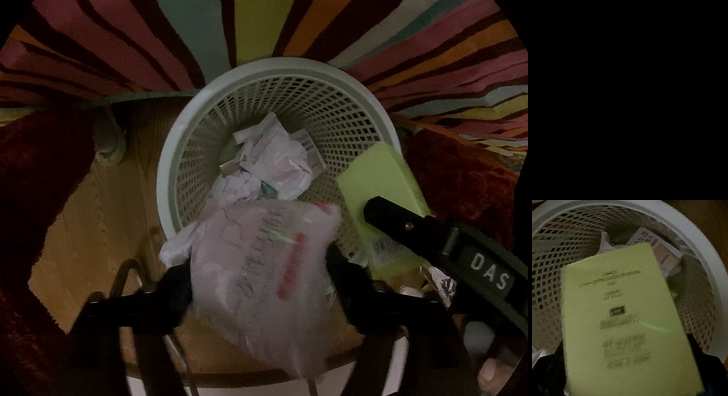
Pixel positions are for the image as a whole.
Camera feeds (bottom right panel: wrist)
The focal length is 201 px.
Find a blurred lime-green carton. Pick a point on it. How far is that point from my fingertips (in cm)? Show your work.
Where the fingertips would meet: pixel (630, 341), depth ≈ 12.9 cm
Blurred lime-green carton: pixel (625, 320), depth ≈ 9.3 cm
Ahead = object depth - fingertip depth = 9.3 - 12.9 = -3.6 cm
Right of the fingertips ≈ -0.3 cm
Down from the fingertips ≈ -2.1 cm
Total distance = √(ahead² + right² + down²) = √((-3.6)² + (-0.3)² + (-2.1)²) = 4.2 cm
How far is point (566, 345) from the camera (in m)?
0.089
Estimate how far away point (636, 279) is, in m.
0.106
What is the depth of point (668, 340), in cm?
8.6
